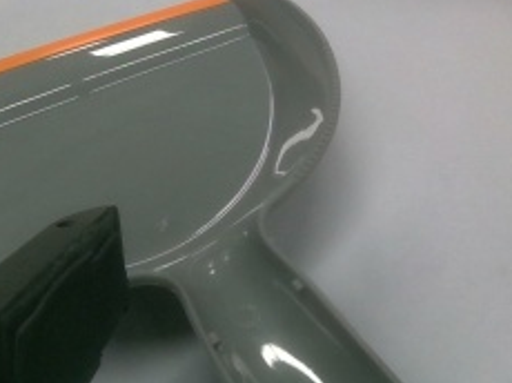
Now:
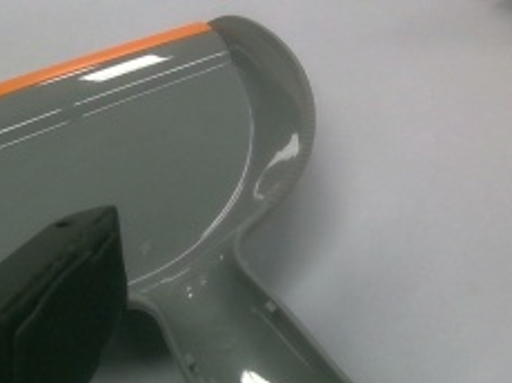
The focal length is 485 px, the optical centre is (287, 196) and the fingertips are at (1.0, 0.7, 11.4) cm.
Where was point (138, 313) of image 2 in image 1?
[158, 290]
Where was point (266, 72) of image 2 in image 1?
[285, 47]
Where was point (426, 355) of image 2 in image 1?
[455, 338]
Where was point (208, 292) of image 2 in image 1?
[231, 269]
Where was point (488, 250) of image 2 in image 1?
out of view
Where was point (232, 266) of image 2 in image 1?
[257, 242]
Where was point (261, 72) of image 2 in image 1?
[281, 46]
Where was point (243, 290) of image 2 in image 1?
[269, 267]
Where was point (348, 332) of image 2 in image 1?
[377, 312]
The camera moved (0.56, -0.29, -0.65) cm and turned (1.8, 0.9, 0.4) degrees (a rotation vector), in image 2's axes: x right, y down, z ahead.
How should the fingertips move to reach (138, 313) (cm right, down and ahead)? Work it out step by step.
Match in image 1: (158, 290)
Lens distortion: small
With the camera's turn undone = (158, 290) rotated by (-1.8, -0.9, -0.4) degrees = (150, 307)
Shift in x = 150 − 138 = 12 px
Pixels from centre = 150 − 287 = -137 px
Depth = (focal length × move right − pixels from centre × move ahead) ÷ shift = (485 × 0.56 − (-137) × (-0.65)) ÷ 12 = (271.6 − 89.05) ÷ 12 = 182.55 ÷ 12 = 15.2 cm
Right of the camera = (x − centre x) × depth ÷ focal length = (138 − 287) × 15.2 ÷ 485 = -4.7 cm
Down from the camera = (y − centre y) × depth ÷ focal length = (313 − 196) × 15.2 ÷ 485 = 3.7 cm
Offset = (right, down, depth) − fingertips = (-4.7, 3.7, 15.2) − (1.0, 0.7, 11.4) = (-5.7, 3.0, 3.8) cm
Between the fingers? no
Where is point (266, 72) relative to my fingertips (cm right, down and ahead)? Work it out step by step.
Match in image 1: (285, 47)
Lens distortion: small, but there's too little parallax to triangulate reliably
Estimated depth ≈ 22.2 cm
Right of the camera = (x − centre x) × depth ÷ focal length = (266 − 287) × 22.2 ÷ 485 = -1.0 cm
Down from the camera = (y − centre y) × depth ÷ focal length = (72 − 196) × 22.2 ÷ 485 = -5.7 cm
Offset = (right, down, depth) − fingertips = (-1.0, -5.7, 22.2) − (1.0, 0.7, 11.4) = (-2.0, -6.4, 10.8) cm
Between the fingers? no
